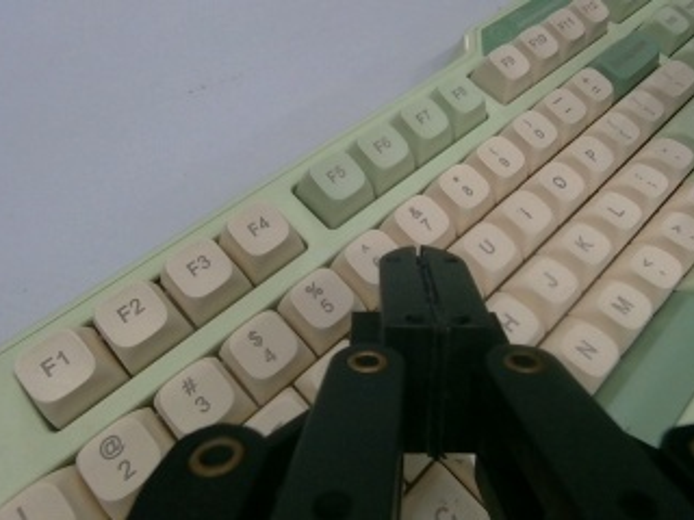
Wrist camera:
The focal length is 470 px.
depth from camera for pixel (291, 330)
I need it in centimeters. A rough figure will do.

12 cm.

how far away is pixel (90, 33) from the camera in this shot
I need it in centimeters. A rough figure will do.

24 cm.

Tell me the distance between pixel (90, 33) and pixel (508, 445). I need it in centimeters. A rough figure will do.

27 cm.

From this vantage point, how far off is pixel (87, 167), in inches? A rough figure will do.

8 in.

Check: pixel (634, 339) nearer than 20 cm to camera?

Yep.

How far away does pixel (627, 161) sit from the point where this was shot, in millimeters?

164 mm.

